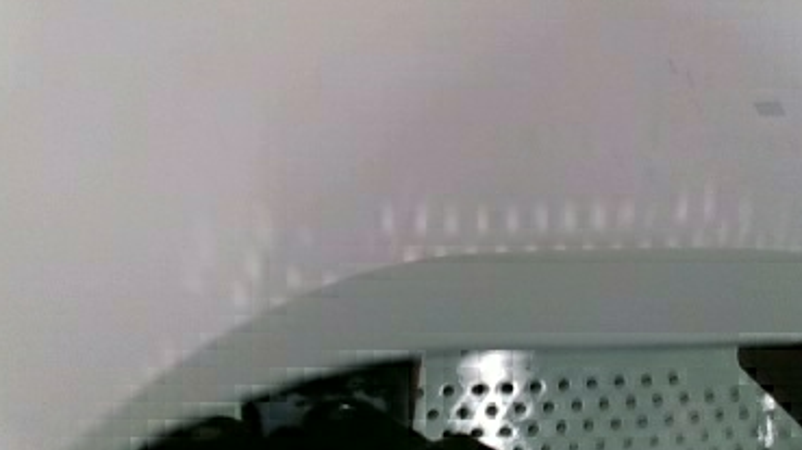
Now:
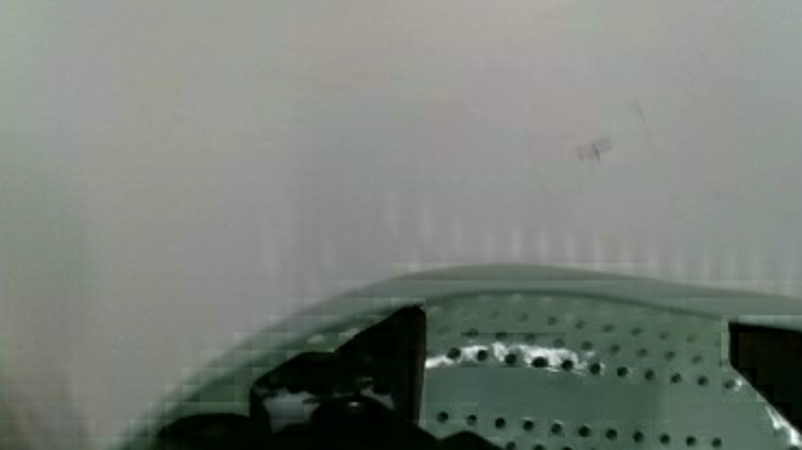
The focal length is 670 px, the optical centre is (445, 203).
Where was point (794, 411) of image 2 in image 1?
on the gripper
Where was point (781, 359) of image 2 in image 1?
on the gripper
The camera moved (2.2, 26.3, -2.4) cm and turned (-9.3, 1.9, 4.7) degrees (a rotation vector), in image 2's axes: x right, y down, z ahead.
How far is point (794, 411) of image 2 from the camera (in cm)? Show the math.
Match in image 1: it moves with the camera, so can't triangulate
Estimated depth ≈ 14.4 cm
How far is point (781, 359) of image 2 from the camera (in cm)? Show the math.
Match in image 1: it moves with the camera, so can't triangulate
Estimated depth ≈ 15.2 cm
